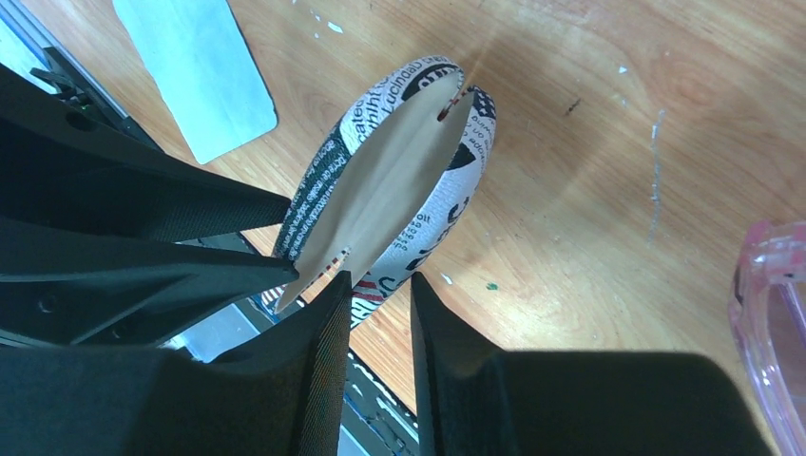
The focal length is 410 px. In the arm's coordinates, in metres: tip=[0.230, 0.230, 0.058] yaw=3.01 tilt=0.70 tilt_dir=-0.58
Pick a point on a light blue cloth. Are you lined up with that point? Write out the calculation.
Light blue cloth: at (182, 30)
Spot straight below the gripper: (453, 220)
Error right in the image ≈ -0.204 m
Error up in the image ≈ 0.062 m
Image right, in the arm's axes = (cos(yaw), sin(yaw)) = (cos(3.01), sin(3.01)) = (-0.991, 0.131)
Image up, in the arm's axes = (-sin(yaw), cos(yaw)) = (-0.131, -0.991)
Move = error right · image right + error up · image up = -0.204 · (-0.991, 0.131) + 0.062 · (-0.131, -0.991) = (0.194, -0.088) m
Target = tip + move = (0.230, 0.230) + (0.194, -0.088) = (0.424, 0.142) m
Length of the move = √(0.194² + (-0.088)²) = 0.213 m
Lined up (within 0.02 m)? 0.213 ≥ 0.02, so no
